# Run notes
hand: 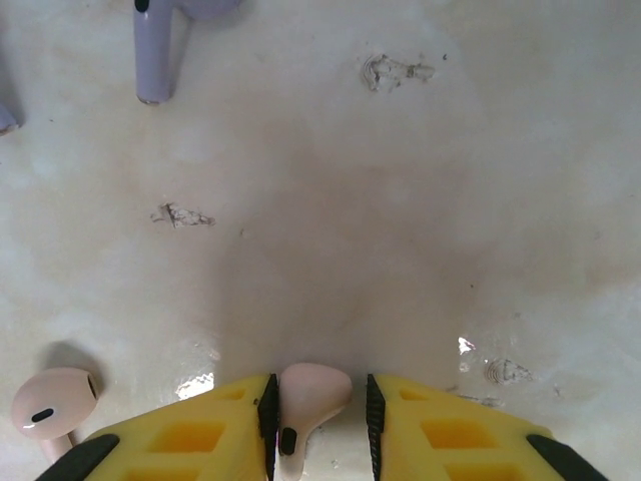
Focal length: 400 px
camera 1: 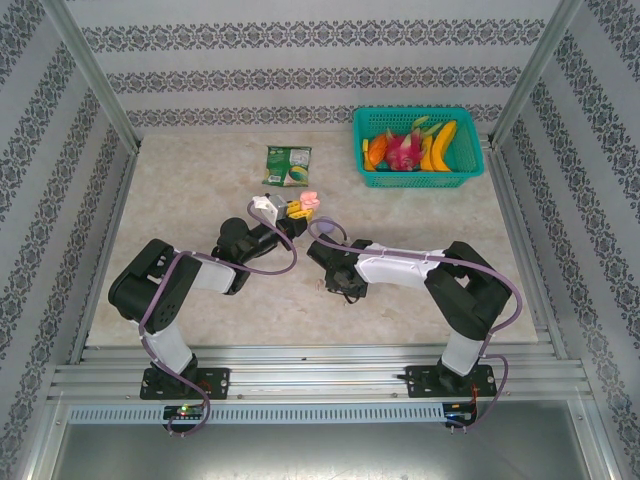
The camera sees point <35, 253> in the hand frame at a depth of 9.1 cm.
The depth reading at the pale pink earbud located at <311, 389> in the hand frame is 8.8 cm.
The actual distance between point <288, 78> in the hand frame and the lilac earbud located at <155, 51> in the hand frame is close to 2.5 cm.
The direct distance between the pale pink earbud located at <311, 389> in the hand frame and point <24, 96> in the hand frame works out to 8.9 cm.
